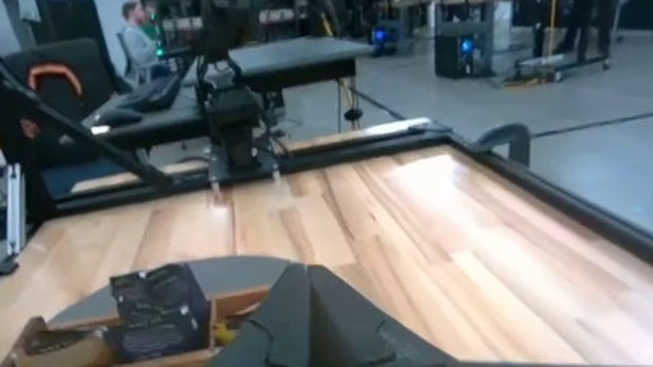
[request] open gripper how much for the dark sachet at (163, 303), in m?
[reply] 0.073 m
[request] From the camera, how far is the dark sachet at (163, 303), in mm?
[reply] 338 mm
